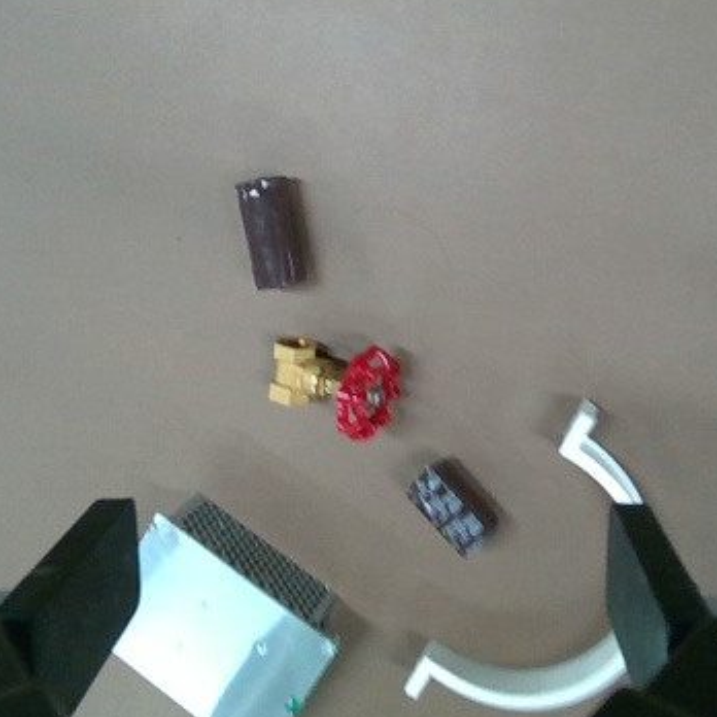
**Give the vertical distance between the gripper's pointing direction and the dark brown cylindrical capacitor seen at (266, 198) in the hand-mounted camera view. A rough figure will do. Say it as you would aloud.**
Sixty-two millimetres up

**How far are the fingers' ends from the white curved clip seen at (555, 687)? A rough figure will do. Say it as you would aloud.**
Three hundred thirty-six millimetres

**what's the side-to-side gap from the fingers to the dark brown cylindrical capacitor seen at (266, 198)
A rough figure will do. Say it as you would aloud.**
Seventy-six millimetres to the left

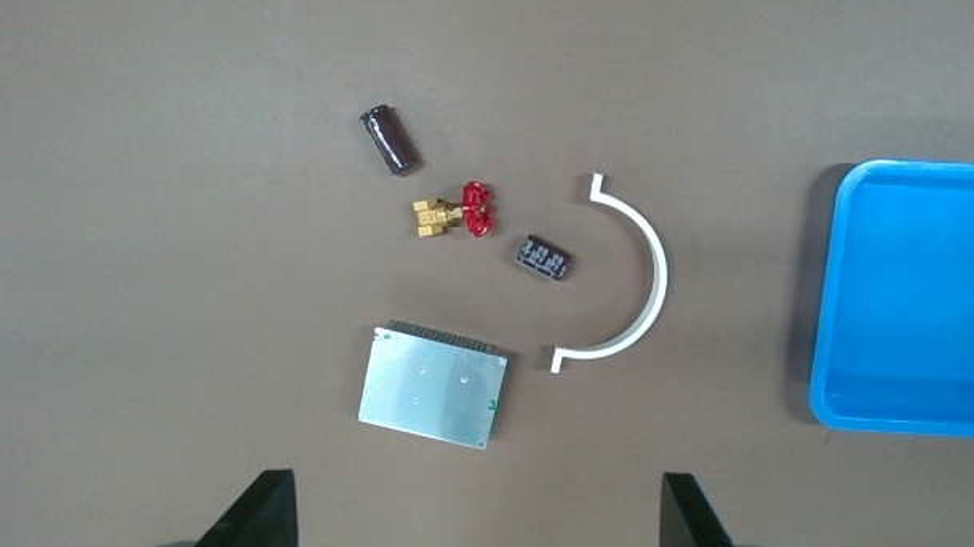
**How far are the fingers' ends from the grey box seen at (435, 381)? A rough figure will do. Say it as you would aloud.**
Four hundred forty-three millimetres

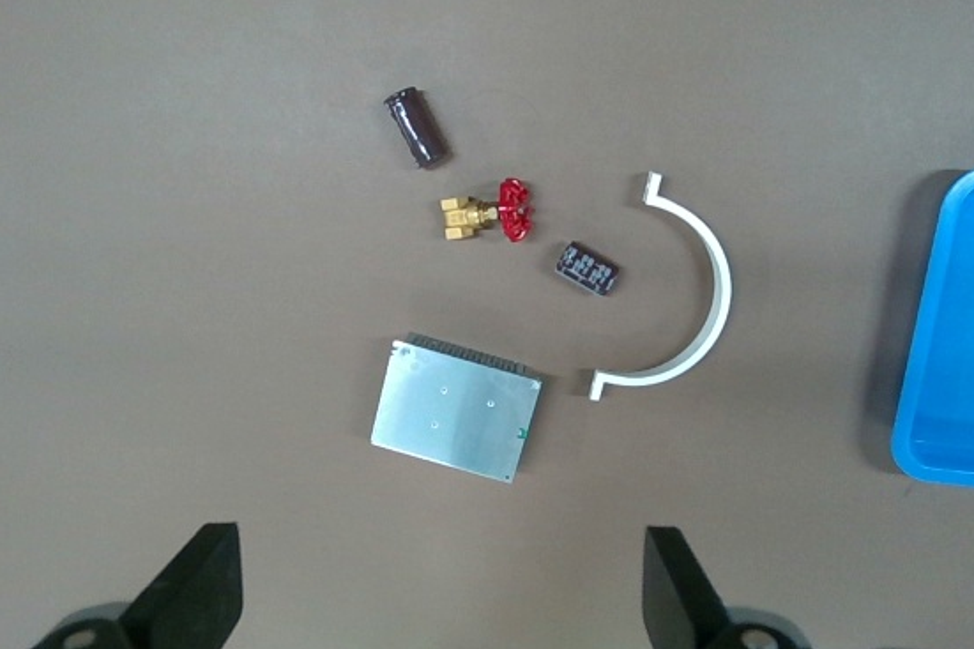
**How far are the fingers' ends from the dark brown cylindrical capacitor? A rough figure will do. Say it as you would aloud.**
Four hundred forty-two millimetres

